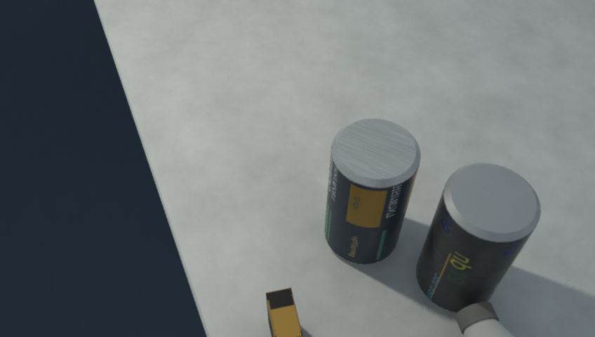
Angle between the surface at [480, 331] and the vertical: 56 deg
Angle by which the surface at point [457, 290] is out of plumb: 0 deg
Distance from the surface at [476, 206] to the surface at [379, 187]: 0.066 metres
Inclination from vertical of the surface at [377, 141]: 90 deg
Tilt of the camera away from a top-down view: 38 deg
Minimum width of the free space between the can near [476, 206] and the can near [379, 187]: 0.022 metres
